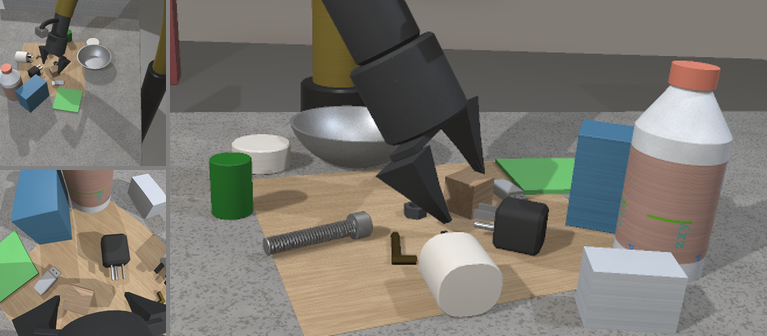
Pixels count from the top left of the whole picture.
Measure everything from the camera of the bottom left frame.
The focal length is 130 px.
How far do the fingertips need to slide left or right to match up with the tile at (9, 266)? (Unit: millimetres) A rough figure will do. Left: 119 millimeters
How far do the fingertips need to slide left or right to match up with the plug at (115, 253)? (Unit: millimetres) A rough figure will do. Right: 23 millimeters
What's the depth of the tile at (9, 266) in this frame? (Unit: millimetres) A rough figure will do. About 180 millimeters
